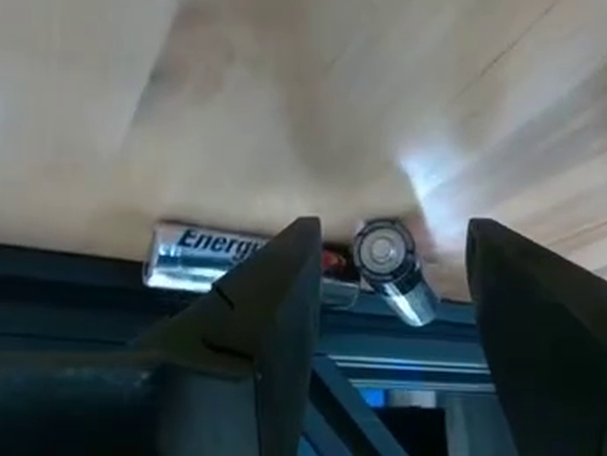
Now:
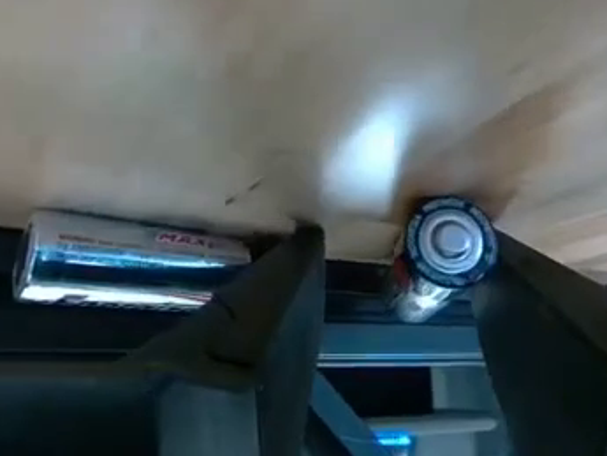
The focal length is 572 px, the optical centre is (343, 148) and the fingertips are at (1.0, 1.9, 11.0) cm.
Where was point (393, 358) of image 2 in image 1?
[406, 363]
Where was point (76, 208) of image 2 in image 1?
[192, 221]
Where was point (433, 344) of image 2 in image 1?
[443, 353]
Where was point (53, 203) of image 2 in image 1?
[174, 216]
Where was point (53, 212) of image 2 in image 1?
[174, 224]
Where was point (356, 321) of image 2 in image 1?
[372, 326]
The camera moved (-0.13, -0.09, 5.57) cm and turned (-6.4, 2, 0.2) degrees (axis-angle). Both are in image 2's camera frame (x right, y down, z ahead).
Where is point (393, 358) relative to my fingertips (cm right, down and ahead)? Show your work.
Match in image 1: (406, 363)
Lens distortion: small
Corrected for the turn = (406, 363) rotated by (6.4, -2, -0.2) degrees = (385, 292)
Disparity in y = 292 - 358 = -66 px
Pixels from centre = 292 - 148 = 144 px
Depth = (focal length * move down - pixels from centre * move ahead) / disparity = (572 * (-0.09) - 144 * 5.57) / (-66) = (-51.48 - 802.08) / (-66) = -853.56 / (-66) = 12.9 cm
Right of the camera = (x - centre x) * depth / focal length = (393 - 343) * 12.9 / 572 = 1.1 cm
Down from the camera = (y - centre y) * depth / focal length = (358 - 148) * 12.9 / 572 = 4.7 cm
Offset = (right, down, depth) - fingertips = (1.1, 4.7, 12.9) - (1.0, 1.9, 11.0) = (0.1, 2.8, 1.9) cm
Between the fingers? no
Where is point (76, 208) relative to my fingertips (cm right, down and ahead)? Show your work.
Match in image 1: (192, 221)
Lens distortion: small
Corrected for the turn = (192, 221) rotated by (6.4, -2, -0.2) degrees = (172, 158)
Disparity in x = 172 - 76 = 96 px
Pixels from centre = 172 - 343 = -171 px
Depth = (focal length * move right - pixels from centre * move ahead) / disparity = (572 * (-0.13) - (-171) * 5.57) / 96 = (-74.36 - (-952.47)) / 96 = 878.11 / 96 = 9.1 cm
Right of the camera = (x - centre x) * depth / focal length = (76 - 343) * 9.1 / 572 = -4.2 cm
Down from the camera = (y - centre y) * depth / focal length = (208 - 148) * 9.1 / 572 = 1.0 cm
Offset = (right, down, depth) - fingertips = (-4.2, 1.0, 9.1) - (1.0, 1.9, 11.0) = (-5.2, -0.9, -1.9) cm
Between the fingers? no
